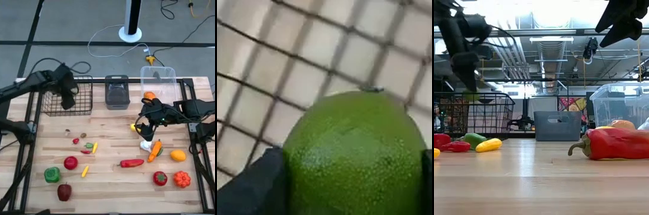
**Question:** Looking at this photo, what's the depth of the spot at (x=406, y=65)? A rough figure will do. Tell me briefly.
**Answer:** Measured from the camera, the spot at (x=406, y=65) is 246mm away.

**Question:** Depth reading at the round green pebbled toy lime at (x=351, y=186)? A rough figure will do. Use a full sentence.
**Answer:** The estimated depth of the round green pebbled toy lime at (x=351, y=186) from the camera is 97mm.

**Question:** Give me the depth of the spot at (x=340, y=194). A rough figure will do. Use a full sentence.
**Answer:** The range from the camera to the spot at (x=340, y=194) is 97mm.

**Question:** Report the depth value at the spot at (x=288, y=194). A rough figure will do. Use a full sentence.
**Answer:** Relative to the camera, the spot at (x=288, y=194) sits at a depth of 102mm.

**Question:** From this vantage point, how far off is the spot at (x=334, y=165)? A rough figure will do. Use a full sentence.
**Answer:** In this image, the depth of the spot at (x=334, y=165) is roughly 99mm.

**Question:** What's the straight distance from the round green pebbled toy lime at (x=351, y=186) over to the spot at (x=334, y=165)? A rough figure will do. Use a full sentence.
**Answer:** The direct distance between the round green pebbled toy lime at (x=351, y=186) and the spot at (x=334, y=165) works out to 7mm.

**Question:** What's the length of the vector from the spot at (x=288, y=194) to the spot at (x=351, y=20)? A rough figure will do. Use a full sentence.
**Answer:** Measured in 3D, the distance from the spot at (x=288, y=194) to the spot at (x=351, y=20) is 170mm.

